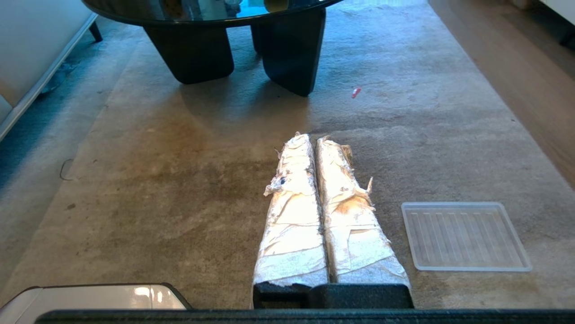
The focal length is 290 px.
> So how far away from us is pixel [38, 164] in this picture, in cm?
That's 98.4 cm.
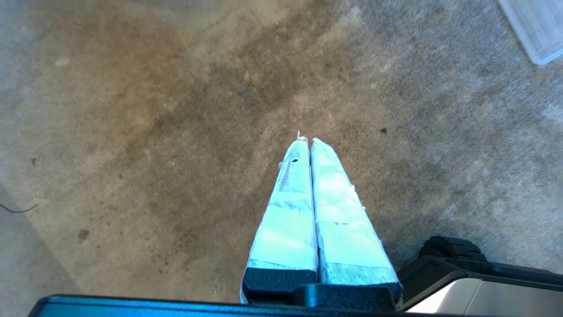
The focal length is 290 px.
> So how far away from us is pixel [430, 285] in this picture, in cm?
That's 34.4 cm.
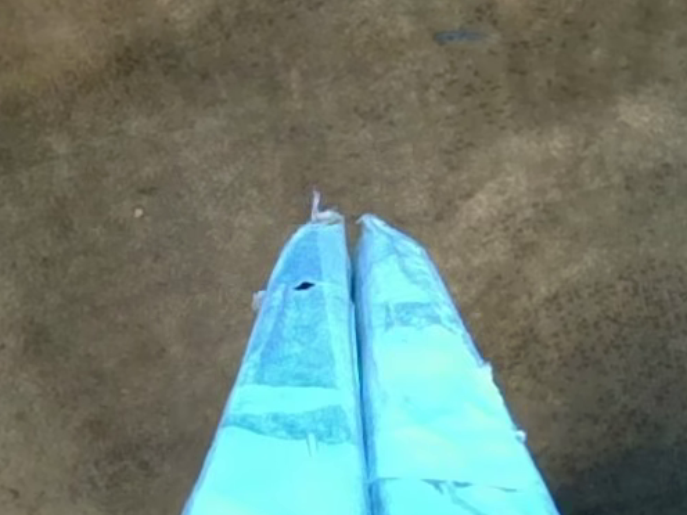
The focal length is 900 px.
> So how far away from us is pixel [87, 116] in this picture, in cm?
That's 49.4 cm.
